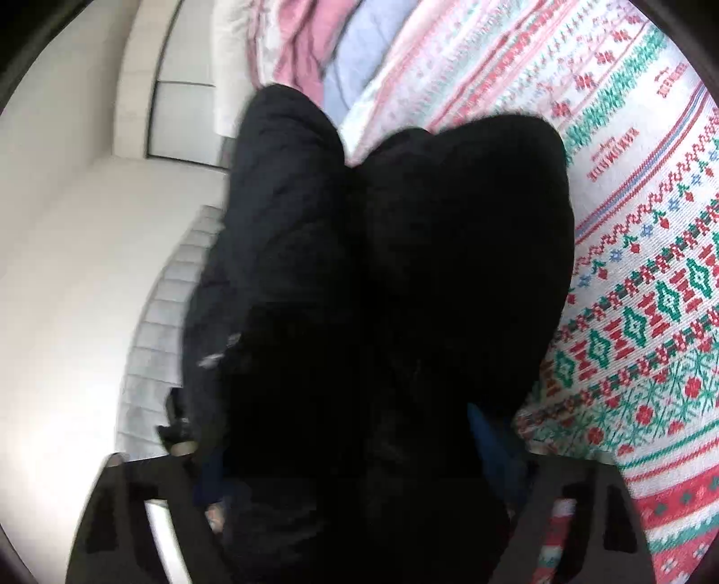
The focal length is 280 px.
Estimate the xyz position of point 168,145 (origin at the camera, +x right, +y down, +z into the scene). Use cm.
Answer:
(-155.0, -132.8, 157.6)

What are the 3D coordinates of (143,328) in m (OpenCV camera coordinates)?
(-0.948, 0.095, 0.951)

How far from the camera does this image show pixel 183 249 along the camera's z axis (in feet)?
4.30

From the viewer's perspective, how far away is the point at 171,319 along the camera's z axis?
103.8 cm

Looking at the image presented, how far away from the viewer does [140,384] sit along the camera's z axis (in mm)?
811

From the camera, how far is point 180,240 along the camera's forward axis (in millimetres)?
1369

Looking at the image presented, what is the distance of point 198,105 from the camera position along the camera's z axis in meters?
1.40

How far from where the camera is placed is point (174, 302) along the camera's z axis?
3.592 ft

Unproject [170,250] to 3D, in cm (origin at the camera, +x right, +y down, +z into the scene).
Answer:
(-107.7, -32.9, 130.7)

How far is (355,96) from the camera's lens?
1.810ft

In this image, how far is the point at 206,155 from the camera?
172.9 centimetres

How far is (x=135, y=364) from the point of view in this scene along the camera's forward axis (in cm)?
84.5
